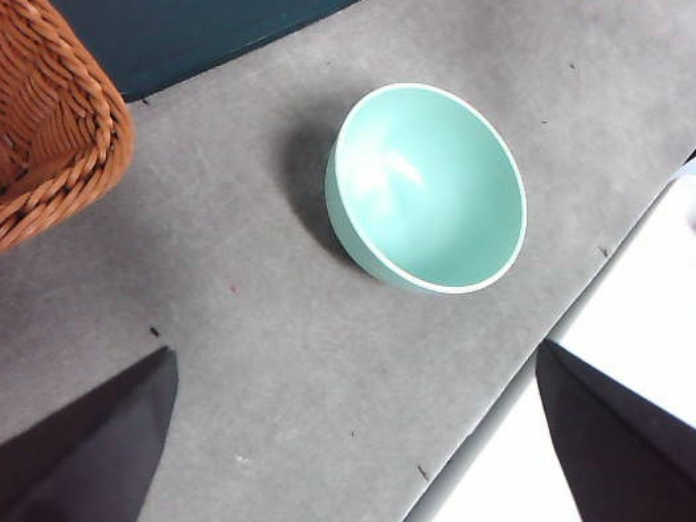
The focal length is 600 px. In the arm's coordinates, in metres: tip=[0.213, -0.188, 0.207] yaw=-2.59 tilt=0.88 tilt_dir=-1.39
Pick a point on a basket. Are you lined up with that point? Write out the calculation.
Basket: at (29, 132)
Going straight down, the gripper lands at: (200, 443)
Gap right in the picture ~ -0.094 m
Gap up in the picture ~ 0.125 m
Picture right, in the arm's axes = (cos(yaw), sin(yaw)) = (cos(-2.59), sin(-2.59)) = (-0.852, -0.524)
Picture up, in the arm's axes = (-sin(yaw), cos(yaw)) = (0.524, -0.852)
Move = gap right * picture right + gap up * picture up = -0.094 * (-0.852, -0.524) + 0.125 * (0.524, -0.852) = (0.146, -0.057) m
Target = tip + move = (0.213, -0.188) + (0.146, -0.057) = (0.359, -0.245) m
Distance to move = sqrt(0.146**2 + (-0.057)**2) = 0.157 m
Lined up (within 0.02 m)? 0.157 >= 0.02, so no
